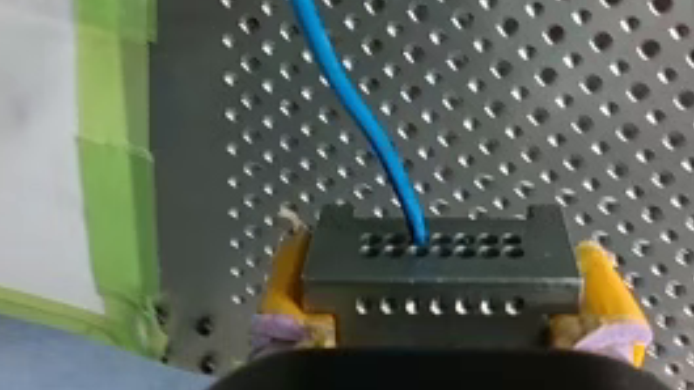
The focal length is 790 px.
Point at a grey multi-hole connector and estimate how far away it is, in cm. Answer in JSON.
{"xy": [464, 291], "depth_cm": 12.1}
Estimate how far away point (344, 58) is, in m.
0.36
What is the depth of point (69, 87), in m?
0.41
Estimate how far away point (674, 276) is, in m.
0.38
